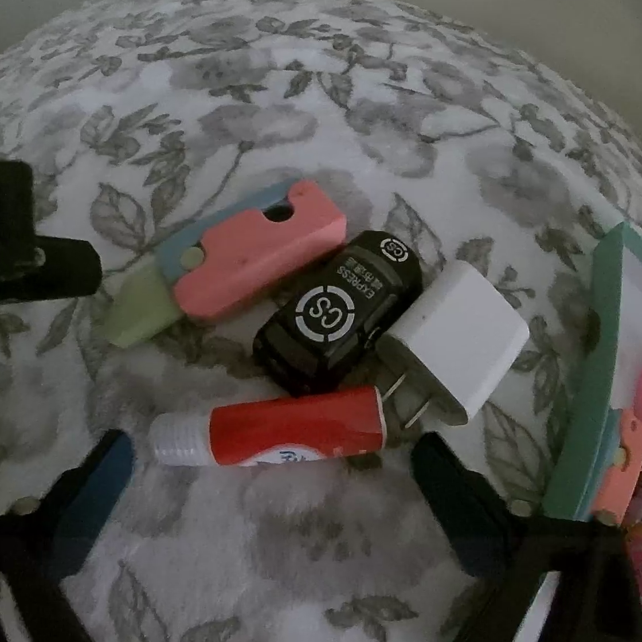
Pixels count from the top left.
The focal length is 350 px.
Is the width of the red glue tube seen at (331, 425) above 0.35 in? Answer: Yes
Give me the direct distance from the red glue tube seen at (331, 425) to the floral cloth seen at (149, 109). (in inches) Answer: 8.6 in
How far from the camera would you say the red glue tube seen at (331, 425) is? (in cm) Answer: 9.8 cm
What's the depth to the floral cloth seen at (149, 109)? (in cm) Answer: 19.0 cm
